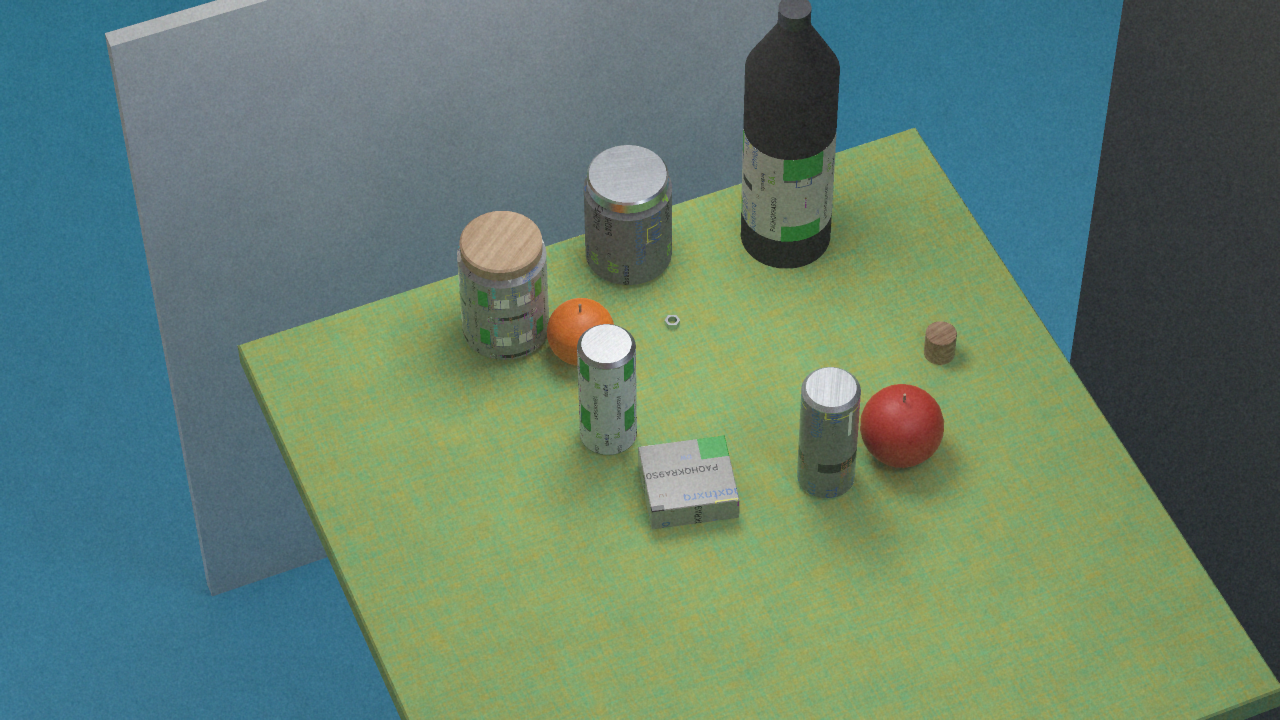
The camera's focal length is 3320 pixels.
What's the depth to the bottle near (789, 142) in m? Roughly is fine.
about 3.1 m
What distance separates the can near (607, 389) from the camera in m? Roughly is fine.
about 3.0 m
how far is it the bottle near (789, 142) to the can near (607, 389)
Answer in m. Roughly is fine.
about 0.3 m
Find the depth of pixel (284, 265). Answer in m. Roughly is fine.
about 3.6 m
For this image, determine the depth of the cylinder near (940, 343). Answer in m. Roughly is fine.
about 3.1 m
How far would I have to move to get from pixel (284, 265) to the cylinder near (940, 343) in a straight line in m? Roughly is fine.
about 0.8 m
